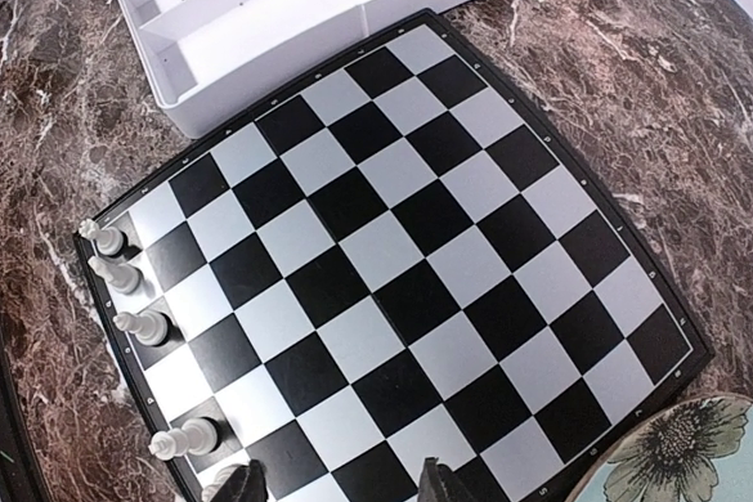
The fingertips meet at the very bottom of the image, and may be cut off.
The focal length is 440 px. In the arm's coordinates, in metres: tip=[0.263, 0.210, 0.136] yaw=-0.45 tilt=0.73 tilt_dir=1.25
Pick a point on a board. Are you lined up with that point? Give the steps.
Board: at (394, 274)
Where the gripper would land if lowered vertically: (370, 435)
Gap right in the picture: about 0.014 m
Gap up in the picture: about 0.078 m
Picture right, in the arm's axes = (cos(yaw), sin(yaw)) = (cos(-0.45), sin(-0.45)) = (0.900, -0.435)
Picture up, in the arm's axes = (-sin(yaw), cos(yaw)) = (0.435, 0.900)
Move = gap right * picture right + gap up * picture up = 0.014 * (0.900, -0.435) + 0.078 * (0.435, 0.900) = (0.047, 0.064) m
Goal = tip + move = (0.263, 0.210) + (0.047, 0.064) = (0.310, 0.274) m
Distance to move = sqrt(0.047^2 + 0.064^2) = 0.079 m
Lined up (within 0.02 m)? 0.079 >= 0.02, so no
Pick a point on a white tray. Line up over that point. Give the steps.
White tray: at (225, 23)
Where the gripper would land if lowered vertically: (370, 435)
Gap right in the picture: about -0.102 m
Gap up in the picture: about 0.283 m
Picture right, in the arm's axes = (cos(yaw), sin(yaw)) = (cos(-0.45), sin(-0.45)) = (0.900, -0.435)
Picture up, in the arm's axes = (-sin(yaw), cos(yaw)) = (0.435, 0.900)
Move = gap right * picture right + gap up * picture up = -0.102 * (0.900, -0.435) + 0.283 * (0.435, 0.900) = (0.031, 0.299) m
Goal = tip + move = (0.263, 0.210) + (0.031, 0.299) = (0.294, 0.509) m
Distance to move = sqrt(0.031^2 + 0.299^2) = 0.301 m
Lined up to begin with (within 0.02 m)? 0.301 >= 0.02, so no
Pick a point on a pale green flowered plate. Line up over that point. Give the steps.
Pale green flowered plate: at (671, 500)
Where the gripper would land if lowered vertically: (370, 435)
Gap right in the picture: about 0.167 m
Gap up in the picture: about -0.056 m
Picture right, in the arm's axes = (cos(yaw), sin(yaw)) = (cos(-0.45), sin(-0.45)) = (0.900, -0.435)
Picture up, in the arm's axes = (-sin(yaw), cos(yaw)) = (0.435, 0.900)
Move = gap right * picture right + gap up * picture up = 0.167 * (0.900, -0.435) + (-0.056) * (0.435, 0.900) = (0.126, -0.123) m
Goal = tip + move = (0.263, 0.210) + (0.126, -0.123) = (0.389, 0.087) m
Distance to move = sqrt(0.126^2 + (-0.123)^2) = 0.176 m
Lined up to begin with (within 0.02 m)? 0.176 >= 0.02, so no
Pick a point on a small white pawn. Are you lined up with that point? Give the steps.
Small white pawn: at (108, 238)
Where the gripper would land if lowered vertically: (370, 435)
Gap right in the picture: about -0.153 m
Gap up in the picture: about 0.105 m
Picture right, in the arm's axes = (cos(yaw), sin(yaw)) = (cos(-0.45), sin(-0.45)) = (0.900, -0.435)
Picture up, in the arm's axes = (-sin(yaw), cos(yaw)) = (0.435, 0.900)
Move = gap right * picture right + gap up * picture up = -0.153 * (0.900, -0.435) + 0.105 * (0.435, 0.900) = (-0.092, 0.161) m
Goal = tip + move = (0.263, 0.210) + (-0.092, 0.161) = (0.171, 0.371) m
Distance to move = sqrt((-0.092)^2 + 0.161^2) = 0.185 m
Lined up (within 0.02 m)? 0.185 >= 0.02, so no
